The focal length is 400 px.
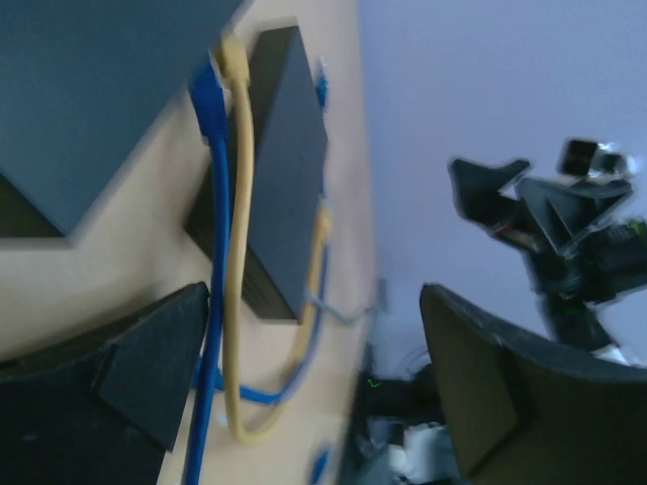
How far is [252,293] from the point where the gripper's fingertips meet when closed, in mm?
62

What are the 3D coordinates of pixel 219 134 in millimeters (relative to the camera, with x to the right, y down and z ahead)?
(-40, -43, 148)

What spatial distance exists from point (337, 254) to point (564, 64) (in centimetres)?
53.0

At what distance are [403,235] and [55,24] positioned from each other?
0.789m

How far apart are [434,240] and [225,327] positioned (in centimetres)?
72.8

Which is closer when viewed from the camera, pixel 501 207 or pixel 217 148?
pixel 217 148

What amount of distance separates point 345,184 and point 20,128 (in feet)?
1.409

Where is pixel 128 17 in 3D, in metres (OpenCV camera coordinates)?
(-0.046, -0.053, 0.090)

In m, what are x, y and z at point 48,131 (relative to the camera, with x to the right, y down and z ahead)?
(-0.050, -0.021, 0.070)

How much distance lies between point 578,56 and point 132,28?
2.480 feet

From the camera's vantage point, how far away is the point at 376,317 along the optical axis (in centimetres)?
77.4

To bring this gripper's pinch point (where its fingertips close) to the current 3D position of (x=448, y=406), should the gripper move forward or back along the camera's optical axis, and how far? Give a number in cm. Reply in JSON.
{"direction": "back", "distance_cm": 3.1}

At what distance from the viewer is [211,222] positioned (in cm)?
15.7

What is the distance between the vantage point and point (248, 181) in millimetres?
148

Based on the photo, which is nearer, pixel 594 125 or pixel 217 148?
pixel 217 148

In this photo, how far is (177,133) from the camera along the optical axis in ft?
0.491

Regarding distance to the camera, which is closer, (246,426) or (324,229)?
(246,426)

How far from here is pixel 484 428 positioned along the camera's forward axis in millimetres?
92

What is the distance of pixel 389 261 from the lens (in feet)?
2.832

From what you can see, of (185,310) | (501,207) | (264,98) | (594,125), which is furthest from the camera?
(594,125)

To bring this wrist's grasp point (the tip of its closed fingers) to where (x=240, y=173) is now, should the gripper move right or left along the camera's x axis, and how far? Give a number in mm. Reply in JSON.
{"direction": "left", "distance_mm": 26}

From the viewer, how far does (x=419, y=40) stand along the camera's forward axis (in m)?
0.675

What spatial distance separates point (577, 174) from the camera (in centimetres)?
40.6

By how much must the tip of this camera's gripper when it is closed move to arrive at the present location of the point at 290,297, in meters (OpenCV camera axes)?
(-0.013, 0.010, 0.062)

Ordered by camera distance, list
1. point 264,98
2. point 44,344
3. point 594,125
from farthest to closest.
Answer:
1. point 594,125
2. point 264,98
3. point 44,344

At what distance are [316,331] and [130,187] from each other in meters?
0.247

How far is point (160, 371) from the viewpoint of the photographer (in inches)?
4.42
